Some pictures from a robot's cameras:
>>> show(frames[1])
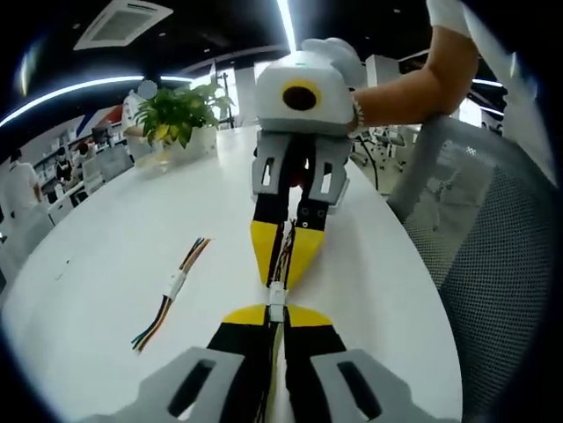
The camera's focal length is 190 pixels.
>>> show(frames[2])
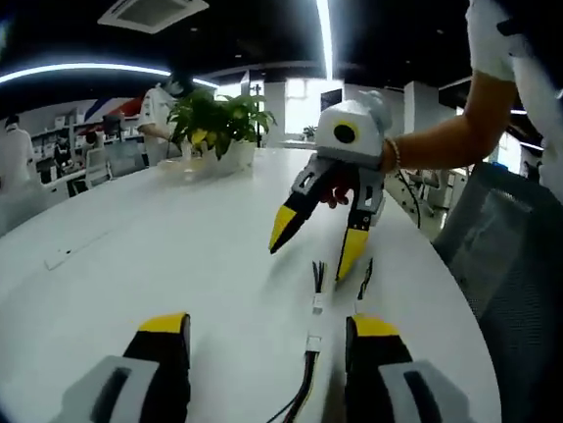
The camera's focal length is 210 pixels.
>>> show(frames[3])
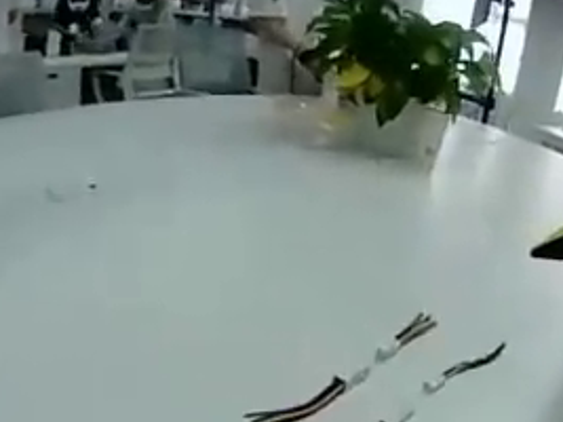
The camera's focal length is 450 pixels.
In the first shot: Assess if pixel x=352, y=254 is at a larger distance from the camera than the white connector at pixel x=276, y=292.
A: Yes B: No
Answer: A
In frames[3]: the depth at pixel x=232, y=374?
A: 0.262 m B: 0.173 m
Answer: A
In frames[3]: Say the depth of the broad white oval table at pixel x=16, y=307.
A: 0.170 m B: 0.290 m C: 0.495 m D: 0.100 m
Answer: B
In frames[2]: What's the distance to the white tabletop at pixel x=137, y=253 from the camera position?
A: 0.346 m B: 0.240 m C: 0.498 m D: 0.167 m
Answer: B
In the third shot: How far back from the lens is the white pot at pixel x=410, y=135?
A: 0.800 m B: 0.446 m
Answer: A
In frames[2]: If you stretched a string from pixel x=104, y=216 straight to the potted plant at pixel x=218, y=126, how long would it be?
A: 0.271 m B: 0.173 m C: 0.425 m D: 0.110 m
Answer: C
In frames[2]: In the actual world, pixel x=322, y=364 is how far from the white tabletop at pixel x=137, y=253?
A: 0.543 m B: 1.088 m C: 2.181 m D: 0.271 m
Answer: D
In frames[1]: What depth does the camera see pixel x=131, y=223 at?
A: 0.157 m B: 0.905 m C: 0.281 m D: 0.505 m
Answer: C
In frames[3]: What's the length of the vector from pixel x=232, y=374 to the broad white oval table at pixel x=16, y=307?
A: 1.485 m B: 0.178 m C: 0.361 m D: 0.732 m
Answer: B
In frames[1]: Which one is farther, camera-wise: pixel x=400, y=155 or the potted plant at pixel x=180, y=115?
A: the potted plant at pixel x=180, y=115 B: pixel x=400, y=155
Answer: B
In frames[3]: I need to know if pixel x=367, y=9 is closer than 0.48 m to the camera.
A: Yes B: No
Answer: B
